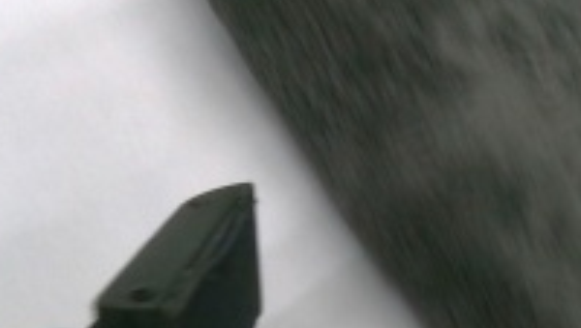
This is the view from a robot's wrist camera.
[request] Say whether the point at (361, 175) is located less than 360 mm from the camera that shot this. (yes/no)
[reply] yes
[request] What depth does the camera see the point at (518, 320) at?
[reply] 139 mm
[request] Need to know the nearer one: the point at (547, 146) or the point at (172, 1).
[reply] the point at (547, 146)
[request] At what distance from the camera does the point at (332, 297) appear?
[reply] 148 mm
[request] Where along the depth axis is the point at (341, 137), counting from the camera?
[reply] 157 mm
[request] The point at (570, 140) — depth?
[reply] 161 mm
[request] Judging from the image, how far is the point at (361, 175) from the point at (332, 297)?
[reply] 30 mm
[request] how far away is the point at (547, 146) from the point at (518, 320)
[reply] 48 mm
